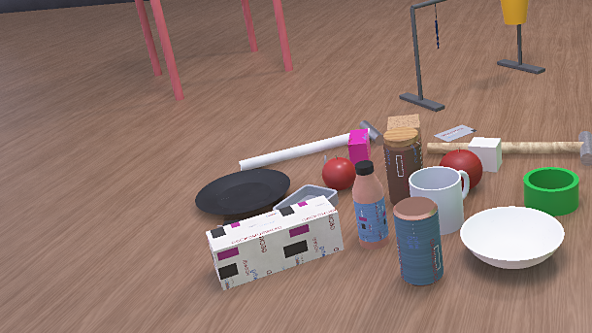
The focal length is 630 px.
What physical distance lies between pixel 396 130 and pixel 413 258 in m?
0.30

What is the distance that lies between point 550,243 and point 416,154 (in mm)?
280

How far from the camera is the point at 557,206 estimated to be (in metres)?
1.03

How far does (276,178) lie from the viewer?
4.415 ft

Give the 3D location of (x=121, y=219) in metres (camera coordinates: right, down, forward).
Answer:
(-0.355, 0.108, 1.321)

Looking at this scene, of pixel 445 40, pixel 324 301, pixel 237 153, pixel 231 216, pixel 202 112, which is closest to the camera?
pixel 324 301

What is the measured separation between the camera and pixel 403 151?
3.610 ft

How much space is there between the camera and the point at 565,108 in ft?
4.75

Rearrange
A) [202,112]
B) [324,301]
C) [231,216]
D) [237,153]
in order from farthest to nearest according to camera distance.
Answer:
1. [202,112]
2. [237,153]
3. [231,216]
4. [324,301]

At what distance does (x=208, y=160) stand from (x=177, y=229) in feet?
1.05

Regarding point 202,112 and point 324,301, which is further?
point 202,112

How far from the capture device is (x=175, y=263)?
1.13 meters

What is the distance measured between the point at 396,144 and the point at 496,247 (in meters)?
0.25

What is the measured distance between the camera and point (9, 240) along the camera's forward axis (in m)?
1.33

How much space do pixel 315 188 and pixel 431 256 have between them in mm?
382

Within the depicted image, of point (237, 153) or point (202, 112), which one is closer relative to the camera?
point (237, 153)

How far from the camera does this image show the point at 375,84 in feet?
6.05

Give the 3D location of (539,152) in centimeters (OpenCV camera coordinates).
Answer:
(49.8, -2.7, 124.6)

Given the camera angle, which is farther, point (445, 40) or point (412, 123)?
point (445, 40)

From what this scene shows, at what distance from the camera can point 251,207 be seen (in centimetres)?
124.4

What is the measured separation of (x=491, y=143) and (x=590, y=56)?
2.513ft

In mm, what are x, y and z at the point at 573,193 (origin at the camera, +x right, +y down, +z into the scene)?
(469, 47, 1028)

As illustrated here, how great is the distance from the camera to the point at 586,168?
1168 mm
